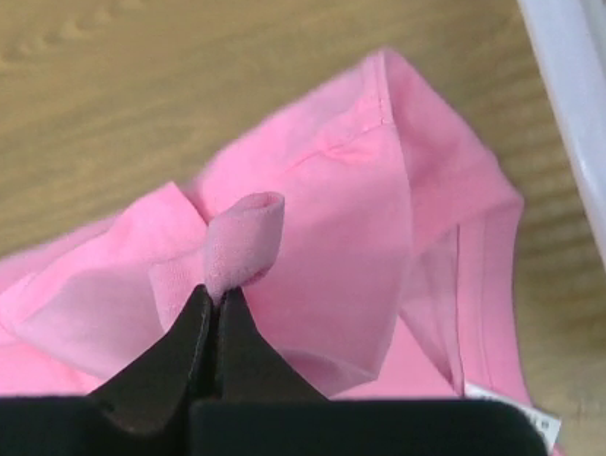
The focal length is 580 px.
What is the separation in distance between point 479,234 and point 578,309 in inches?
1.99

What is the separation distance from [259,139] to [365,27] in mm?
71

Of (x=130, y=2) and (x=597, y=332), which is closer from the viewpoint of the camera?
(x=597, y=332)

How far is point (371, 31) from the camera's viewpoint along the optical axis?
10.54 inches

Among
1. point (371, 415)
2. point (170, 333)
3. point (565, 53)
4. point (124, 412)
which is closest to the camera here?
point (371, 415)

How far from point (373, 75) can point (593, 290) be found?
0.426 feet

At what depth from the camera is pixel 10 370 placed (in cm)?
30.3

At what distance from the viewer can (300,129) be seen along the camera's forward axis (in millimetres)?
264

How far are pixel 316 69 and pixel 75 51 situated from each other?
0.134 metres

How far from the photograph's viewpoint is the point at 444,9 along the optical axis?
261 mm

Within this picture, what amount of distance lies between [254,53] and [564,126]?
0.545 ft

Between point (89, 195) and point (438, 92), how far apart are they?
0.601ft

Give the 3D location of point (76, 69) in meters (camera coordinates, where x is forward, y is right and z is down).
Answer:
(0.299, -0.123, -0.086)

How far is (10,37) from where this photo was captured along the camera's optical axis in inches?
12.13

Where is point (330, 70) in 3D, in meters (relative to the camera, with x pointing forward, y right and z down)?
(0.272, 0.013, -0.074)

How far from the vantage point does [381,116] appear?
254mm

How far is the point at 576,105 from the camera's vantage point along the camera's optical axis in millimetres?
152

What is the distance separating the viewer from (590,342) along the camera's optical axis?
0.251 metres

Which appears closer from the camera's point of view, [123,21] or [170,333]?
[170,333]

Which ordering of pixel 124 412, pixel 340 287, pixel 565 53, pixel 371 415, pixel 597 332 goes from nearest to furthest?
pixel 371 415
pixel 124 412
pixel 565 53
pixel 340 287
pixel 597 332

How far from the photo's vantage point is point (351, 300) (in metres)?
0.232

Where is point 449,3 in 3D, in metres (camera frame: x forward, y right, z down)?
(0.261, 0.064, -0.100)

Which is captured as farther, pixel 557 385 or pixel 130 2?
pixel 130 2
